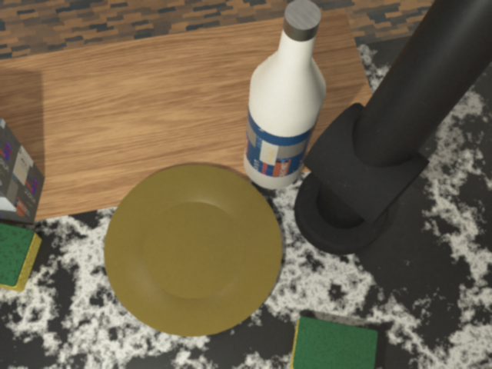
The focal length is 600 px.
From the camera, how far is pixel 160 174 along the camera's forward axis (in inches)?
29.45

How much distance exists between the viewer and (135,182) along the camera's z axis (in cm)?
75.8

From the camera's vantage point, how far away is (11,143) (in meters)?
0.64

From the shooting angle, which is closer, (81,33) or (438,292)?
(438,292)

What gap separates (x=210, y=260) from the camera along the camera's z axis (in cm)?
72.1

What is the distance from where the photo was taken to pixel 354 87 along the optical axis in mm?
822

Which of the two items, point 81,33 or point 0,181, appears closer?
point 0,181

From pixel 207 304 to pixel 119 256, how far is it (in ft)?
0.39

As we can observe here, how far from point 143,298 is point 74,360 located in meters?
0.10

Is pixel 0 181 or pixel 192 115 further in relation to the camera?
pixel 192 115

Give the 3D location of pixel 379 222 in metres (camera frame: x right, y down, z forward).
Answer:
(0.158, 0.045, 0.715)

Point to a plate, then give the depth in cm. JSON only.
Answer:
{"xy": [192, 250], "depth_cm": 72.5}

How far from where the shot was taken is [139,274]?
70.8 centimetres

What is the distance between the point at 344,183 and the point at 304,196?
14.3cm

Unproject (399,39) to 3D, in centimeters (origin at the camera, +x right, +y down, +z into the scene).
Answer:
(21.7, -20.5, 85.4)

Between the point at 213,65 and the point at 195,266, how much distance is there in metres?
0.28

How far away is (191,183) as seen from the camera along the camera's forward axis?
74.9 cm

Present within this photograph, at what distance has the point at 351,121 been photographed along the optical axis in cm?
58.1
